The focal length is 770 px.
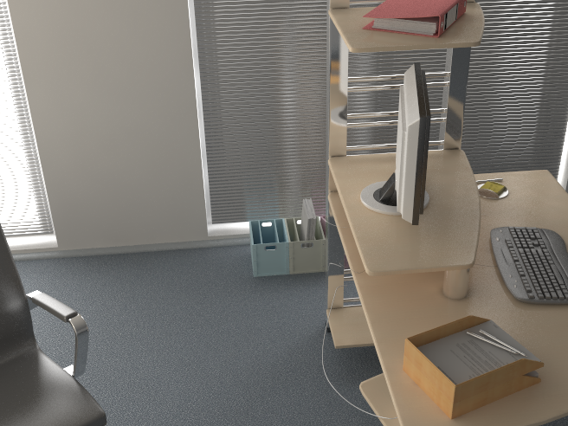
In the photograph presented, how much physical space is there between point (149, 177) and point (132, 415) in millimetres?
1350

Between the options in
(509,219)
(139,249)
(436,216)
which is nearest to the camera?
(436,216)

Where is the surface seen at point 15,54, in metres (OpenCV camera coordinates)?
(-1.27, -0.75, 3.67)

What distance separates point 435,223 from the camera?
2.59 m

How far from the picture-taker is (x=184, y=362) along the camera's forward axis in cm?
335

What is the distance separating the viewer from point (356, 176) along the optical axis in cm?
291

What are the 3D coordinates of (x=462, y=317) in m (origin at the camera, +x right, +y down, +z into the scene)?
(0.56, 0.33, 2.39)

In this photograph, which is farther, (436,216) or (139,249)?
(139,249)

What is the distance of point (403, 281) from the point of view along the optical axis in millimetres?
2567

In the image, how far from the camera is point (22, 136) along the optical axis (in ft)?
12.7

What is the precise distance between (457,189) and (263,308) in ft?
4.16

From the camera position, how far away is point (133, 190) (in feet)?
13.1

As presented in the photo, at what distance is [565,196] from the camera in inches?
121

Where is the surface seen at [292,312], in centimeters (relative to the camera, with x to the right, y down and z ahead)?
(4, 47, 365)

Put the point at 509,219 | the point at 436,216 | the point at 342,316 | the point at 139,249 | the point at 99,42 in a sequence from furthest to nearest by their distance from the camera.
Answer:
the point at 139,249, the point at 99,42, the point at 342,316, the point at 509,219, the point at 436,216

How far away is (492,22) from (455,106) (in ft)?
3.40

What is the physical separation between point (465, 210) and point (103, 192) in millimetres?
2060

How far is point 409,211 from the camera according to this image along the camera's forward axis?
2481 millimetres

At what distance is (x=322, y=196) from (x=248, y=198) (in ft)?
1.34

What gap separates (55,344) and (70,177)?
0.90m

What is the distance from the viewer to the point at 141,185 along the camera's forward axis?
4.00 meters

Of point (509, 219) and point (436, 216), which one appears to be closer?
point (436, 216)

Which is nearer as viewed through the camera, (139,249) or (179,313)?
(179,313)
